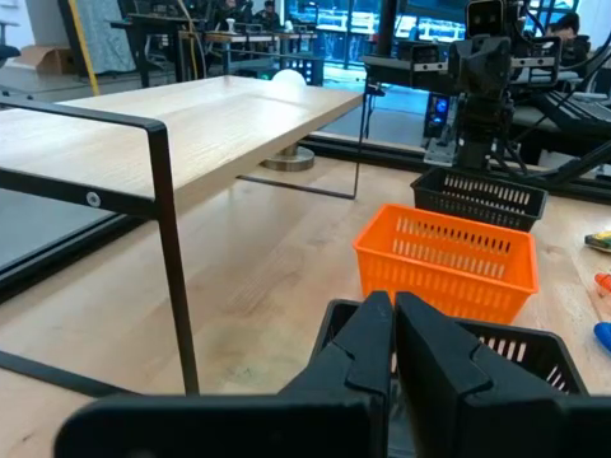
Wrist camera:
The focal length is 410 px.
[request] How close are the fingertips to the orange basket at [456, 277], distance-wise? [centimeters]
[reply] 23.4
[request] how far till the fingertips are even with the black basket at [530, 347]
[centimeters]
[reply] 13.5
[request] Quick one: in the hand's frame, is the black basket at [530, 347] up or down from the tool line, and how far? [centimeters] Positive means up.
[reply] -11.0
[request] Is the black basket at [530, 347] left or right of the robot hand?
[reply] right
